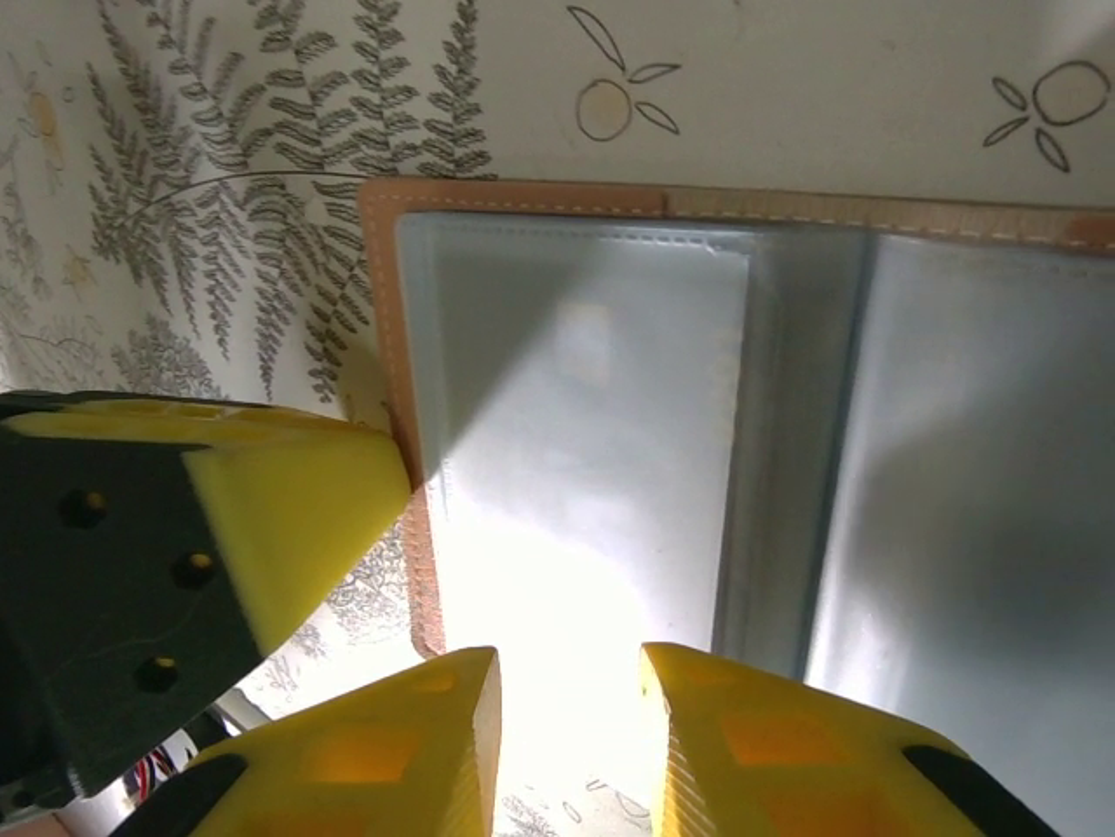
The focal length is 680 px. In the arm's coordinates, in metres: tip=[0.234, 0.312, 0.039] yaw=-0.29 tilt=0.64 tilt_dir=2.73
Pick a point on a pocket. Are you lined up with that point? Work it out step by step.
Pocket: at (575, 401)
Spot straight below the gripper: (636, 611)
Gap right in the image: about -0.009 m
Gap up in the image: about 0.034 m
Image right, in the arm's axes = (cos(yaw), sin(yaw)) = (cos(-0.29), sin(-0.29)) = (0.958, -0.286)
Image up, in the arm's axes = (-sin(yaw), cos(yaw)) = (0.286, 0.958)
Move = gap right * image right + gap up * image up = -0.009 * (0.958, -0.286) + 0.034 * (0.286, 0.958) = (0.001, 0.035) m
New position = tip + move = (0.234, 0.312) + (0.001, 0.035) = (0.235, 0.347) m
Distance to move = sqrt(0.001^2 + 0.035^2) = 0.035 m
Lined up (within 0.02 m)? 0.035 >= 0.02, so no
